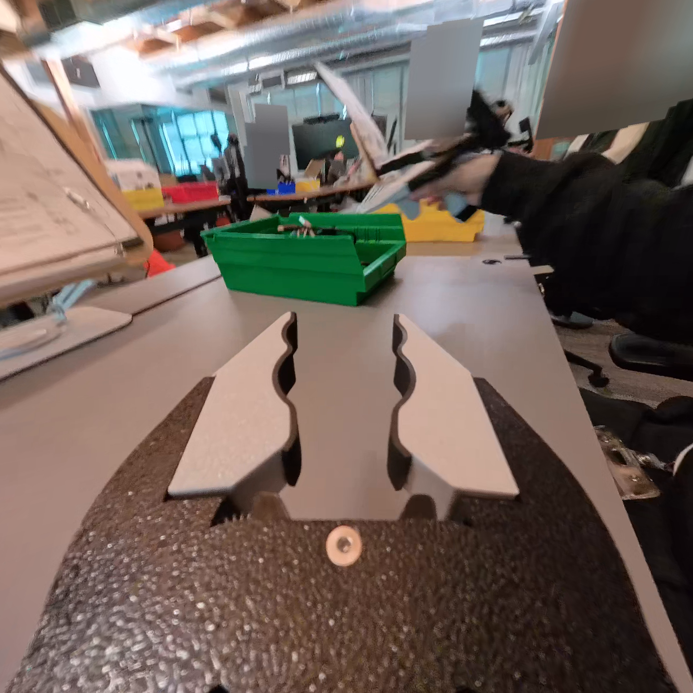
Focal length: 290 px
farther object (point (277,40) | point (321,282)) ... point (277,40)
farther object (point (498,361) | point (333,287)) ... point (333,287)
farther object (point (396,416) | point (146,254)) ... point (146,254)
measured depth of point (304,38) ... 4.82 m
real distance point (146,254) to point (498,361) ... 0.49 m
